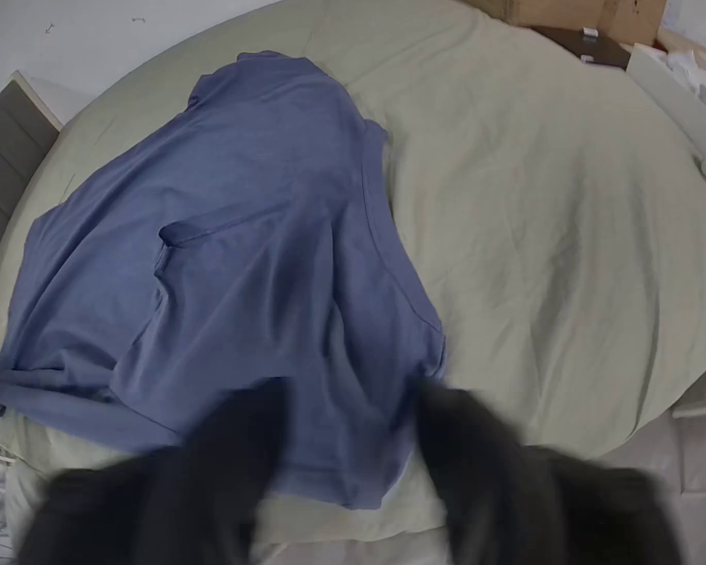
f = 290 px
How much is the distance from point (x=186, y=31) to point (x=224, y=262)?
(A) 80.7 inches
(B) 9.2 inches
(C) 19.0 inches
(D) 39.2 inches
D
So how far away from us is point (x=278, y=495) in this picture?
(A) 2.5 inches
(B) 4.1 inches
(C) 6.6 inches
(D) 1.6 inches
C
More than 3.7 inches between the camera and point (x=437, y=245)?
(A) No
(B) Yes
B
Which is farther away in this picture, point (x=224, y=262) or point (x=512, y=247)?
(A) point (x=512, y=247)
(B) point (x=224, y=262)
B
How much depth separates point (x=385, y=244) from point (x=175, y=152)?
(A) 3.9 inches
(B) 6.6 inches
A
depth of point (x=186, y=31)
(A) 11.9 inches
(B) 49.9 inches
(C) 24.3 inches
C
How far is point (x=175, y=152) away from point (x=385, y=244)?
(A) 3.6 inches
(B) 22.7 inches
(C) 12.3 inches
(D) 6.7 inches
C
